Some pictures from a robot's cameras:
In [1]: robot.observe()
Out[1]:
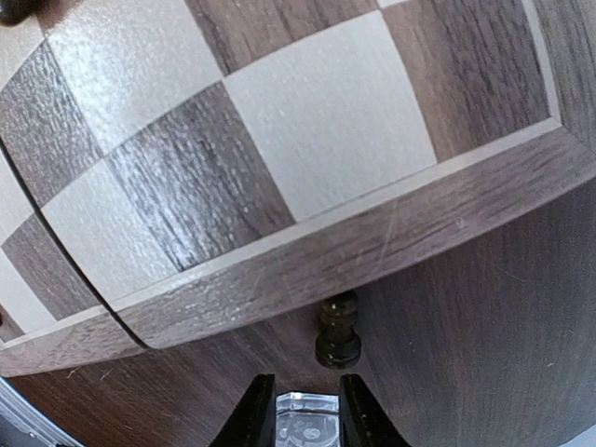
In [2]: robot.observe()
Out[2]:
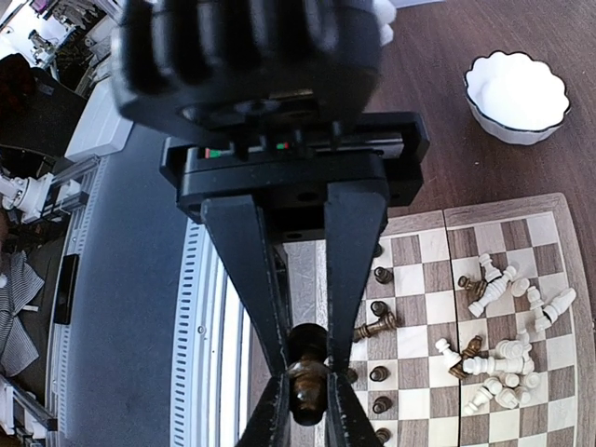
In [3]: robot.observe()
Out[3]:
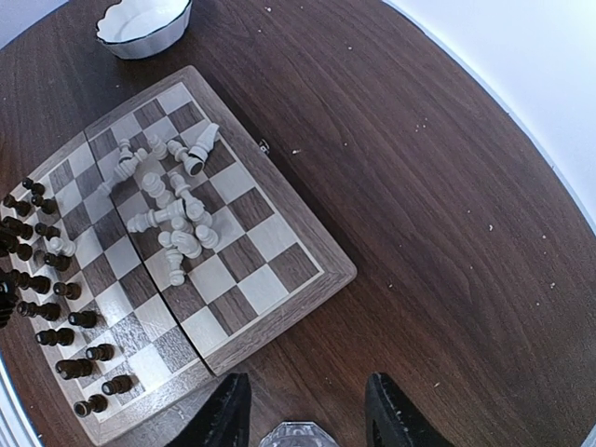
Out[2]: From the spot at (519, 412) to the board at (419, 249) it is 19.4 centimeters.
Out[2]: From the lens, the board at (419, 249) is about 30.3 centimeters away.
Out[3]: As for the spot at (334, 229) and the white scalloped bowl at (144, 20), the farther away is the white scalloped bowl at (144, 20).
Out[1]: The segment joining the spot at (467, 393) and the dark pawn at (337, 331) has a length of 10.3 centimeters.
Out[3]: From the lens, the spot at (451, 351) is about 26.0 centimeters away.
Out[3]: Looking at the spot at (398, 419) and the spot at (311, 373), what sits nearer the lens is the spot at (398, 419).
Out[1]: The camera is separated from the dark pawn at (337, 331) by 9.8 centimeters.
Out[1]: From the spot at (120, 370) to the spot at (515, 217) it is 17.4 centimeters.
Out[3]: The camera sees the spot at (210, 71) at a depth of 34.3 centimeters.
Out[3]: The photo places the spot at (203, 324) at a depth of 23.3 centimeters.
